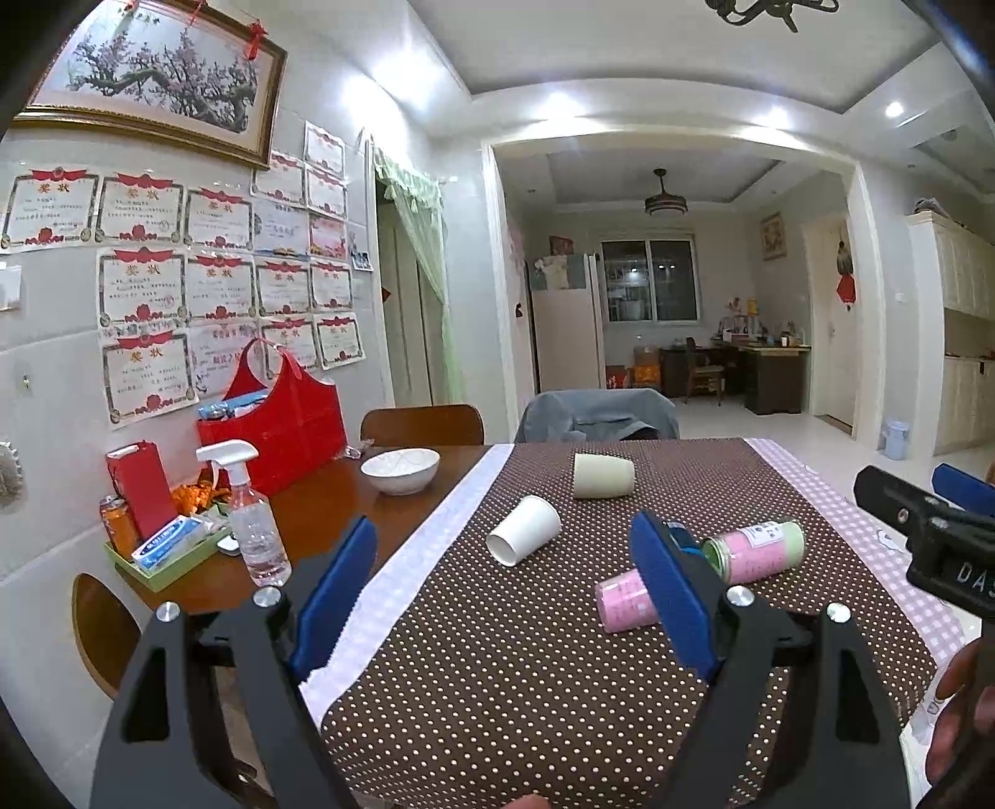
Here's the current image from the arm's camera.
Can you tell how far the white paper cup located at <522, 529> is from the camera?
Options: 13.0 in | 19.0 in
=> 19.0 in
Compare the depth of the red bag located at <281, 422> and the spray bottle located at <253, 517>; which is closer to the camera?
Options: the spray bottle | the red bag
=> the spray bottle
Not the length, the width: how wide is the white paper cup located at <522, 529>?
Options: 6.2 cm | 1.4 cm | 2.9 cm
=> 6.2 cm
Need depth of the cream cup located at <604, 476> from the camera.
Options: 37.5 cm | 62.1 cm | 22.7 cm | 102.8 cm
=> 62.1 cm
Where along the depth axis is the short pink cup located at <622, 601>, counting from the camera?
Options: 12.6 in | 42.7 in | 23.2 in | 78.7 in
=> 12.6 in
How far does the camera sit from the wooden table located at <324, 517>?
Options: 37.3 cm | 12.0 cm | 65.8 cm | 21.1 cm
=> 65.8 cm
